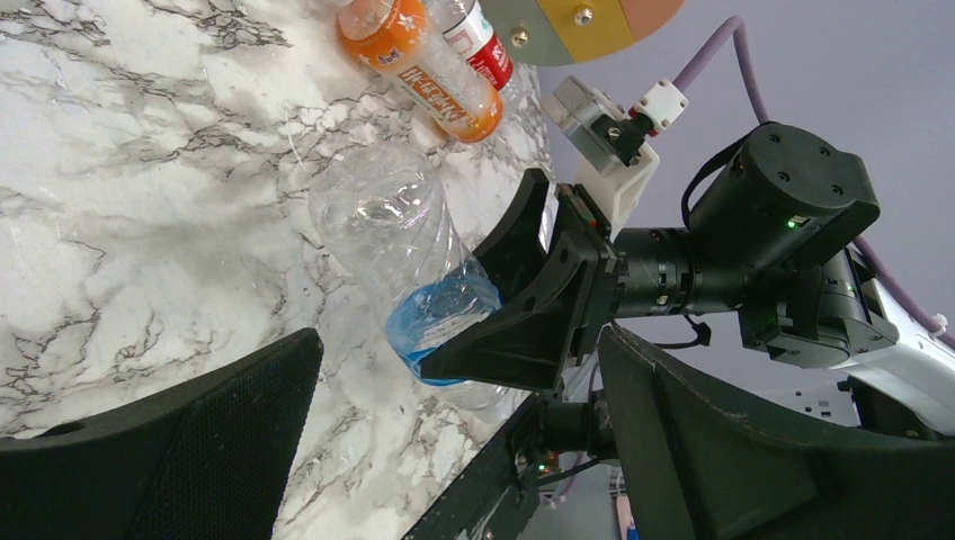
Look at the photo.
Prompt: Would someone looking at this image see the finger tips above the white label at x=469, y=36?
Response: No.

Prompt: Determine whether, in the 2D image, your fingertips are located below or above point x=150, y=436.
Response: In the 2D image, the fingertips are above point x=150, y=436.

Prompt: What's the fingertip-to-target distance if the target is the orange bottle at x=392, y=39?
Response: 296 mm in a straight line.

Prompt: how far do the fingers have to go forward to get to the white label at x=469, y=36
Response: Something like 405 mm.

